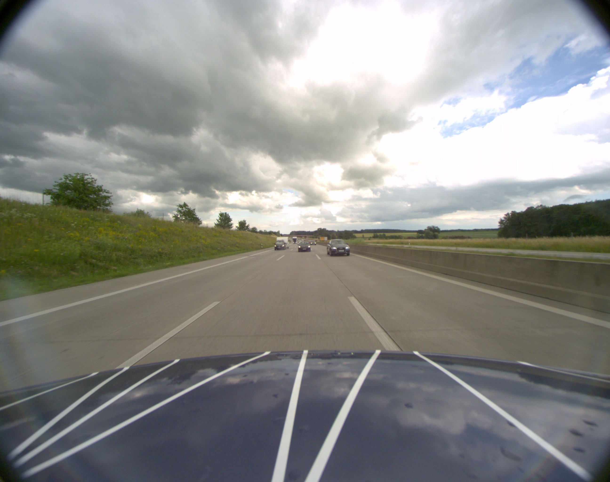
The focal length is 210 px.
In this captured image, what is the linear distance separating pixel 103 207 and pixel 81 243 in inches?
631

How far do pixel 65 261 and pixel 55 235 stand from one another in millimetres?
4735

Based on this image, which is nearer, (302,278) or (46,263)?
(302,278)

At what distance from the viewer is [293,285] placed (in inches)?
313

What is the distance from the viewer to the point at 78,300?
22.2ft

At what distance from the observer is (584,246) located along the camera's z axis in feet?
71.4

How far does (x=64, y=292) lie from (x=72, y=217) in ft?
51.9

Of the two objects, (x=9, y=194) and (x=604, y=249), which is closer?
(x=9, y=194)

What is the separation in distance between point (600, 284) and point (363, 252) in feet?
55.3

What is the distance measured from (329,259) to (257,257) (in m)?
8.23

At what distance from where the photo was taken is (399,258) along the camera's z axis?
12.9m

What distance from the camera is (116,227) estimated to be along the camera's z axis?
21041 mm

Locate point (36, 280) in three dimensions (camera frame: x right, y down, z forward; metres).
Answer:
(-12.63, 1.72, 10.03)

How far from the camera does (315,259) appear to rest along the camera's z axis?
1846 centimetres

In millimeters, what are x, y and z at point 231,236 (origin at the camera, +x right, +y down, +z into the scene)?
(-17885, -1678, 51168)

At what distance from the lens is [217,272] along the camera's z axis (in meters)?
11.9

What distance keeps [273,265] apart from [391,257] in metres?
7.95

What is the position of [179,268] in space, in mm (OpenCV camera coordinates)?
(-8682, 1706, 14664)

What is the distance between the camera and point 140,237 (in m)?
21.6

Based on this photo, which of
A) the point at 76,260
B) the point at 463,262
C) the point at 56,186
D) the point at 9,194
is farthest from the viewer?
the point at 56,186

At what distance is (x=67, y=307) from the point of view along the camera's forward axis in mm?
5986

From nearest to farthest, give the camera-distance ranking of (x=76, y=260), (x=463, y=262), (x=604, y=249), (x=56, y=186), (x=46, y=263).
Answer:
1. (x=463, y=262)
2. (x=46, y=263)
3. (x=76, y=260)
4. (x=604, y=249)
5. (x=56, y=186)

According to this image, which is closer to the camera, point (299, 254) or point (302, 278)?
point (302, 278)
